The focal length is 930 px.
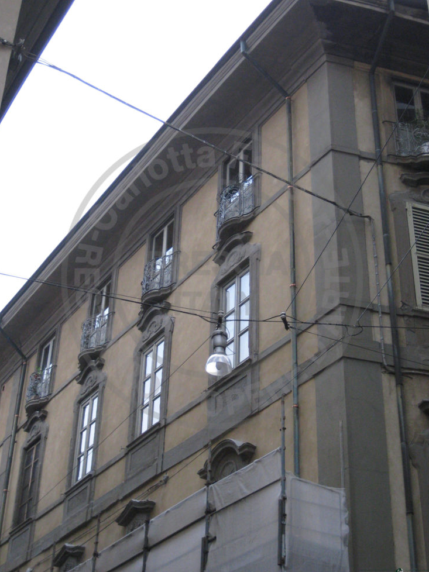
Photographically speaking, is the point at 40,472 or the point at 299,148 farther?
the point at 40,472

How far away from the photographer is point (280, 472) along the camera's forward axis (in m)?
10.8

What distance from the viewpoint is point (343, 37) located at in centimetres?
1519

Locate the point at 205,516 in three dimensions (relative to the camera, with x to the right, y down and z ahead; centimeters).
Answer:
(-12, 292, 1179)

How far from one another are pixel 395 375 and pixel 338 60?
5.68 metres

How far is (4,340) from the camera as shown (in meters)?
24.4

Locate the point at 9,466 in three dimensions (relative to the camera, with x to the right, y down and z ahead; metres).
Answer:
(-4.91, 4.32, 22.21)

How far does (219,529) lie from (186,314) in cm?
570

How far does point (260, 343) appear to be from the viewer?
46.1 ft

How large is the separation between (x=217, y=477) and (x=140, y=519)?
95.7 inches

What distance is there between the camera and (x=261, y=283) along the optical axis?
1463 cm

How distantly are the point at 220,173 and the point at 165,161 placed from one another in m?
1.61

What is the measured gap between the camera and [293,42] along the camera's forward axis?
15576mm

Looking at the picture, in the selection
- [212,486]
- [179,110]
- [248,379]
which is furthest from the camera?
[179,110]

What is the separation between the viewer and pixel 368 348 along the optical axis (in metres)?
12.4

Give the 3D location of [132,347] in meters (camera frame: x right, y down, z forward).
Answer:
(-1.61, 1.21, 18.21)

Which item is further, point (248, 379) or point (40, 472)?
point (40, 472)

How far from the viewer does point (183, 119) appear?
17391 mm

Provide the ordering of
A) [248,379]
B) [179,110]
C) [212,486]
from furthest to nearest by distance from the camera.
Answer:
1. [179,110]
2. [248,379]
3. [212,486]

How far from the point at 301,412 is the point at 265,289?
254 cm

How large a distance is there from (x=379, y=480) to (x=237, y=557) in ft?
6.45

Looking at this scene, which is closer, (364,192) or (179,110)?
(364,192)

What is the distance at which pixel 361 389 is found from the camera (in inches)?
473
